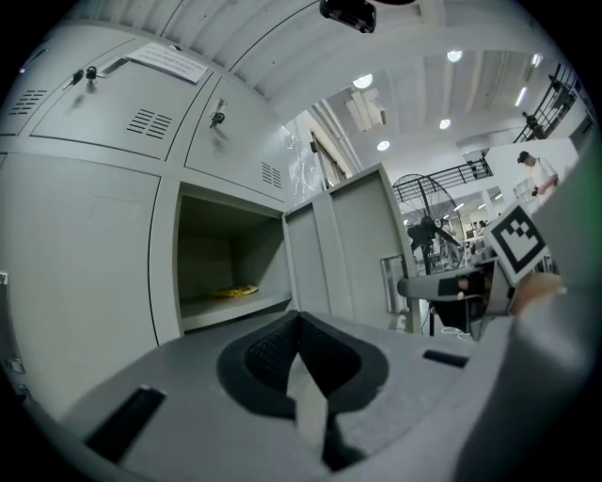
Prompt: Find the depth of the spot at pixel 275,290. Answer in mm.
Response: 429 mm.

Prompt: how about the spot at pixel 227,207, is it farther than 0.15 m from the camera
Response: Yes.

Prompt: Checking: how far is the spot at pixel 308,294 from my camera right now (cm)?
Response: 30.6 cm.

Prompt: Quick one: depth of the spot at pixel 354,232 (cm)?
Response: 24.4 cm.

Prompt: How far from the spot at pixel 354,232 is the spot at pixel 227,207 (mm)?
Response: 284 mm.

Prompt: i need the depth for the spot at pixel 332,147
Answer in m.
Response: 3.910 m.

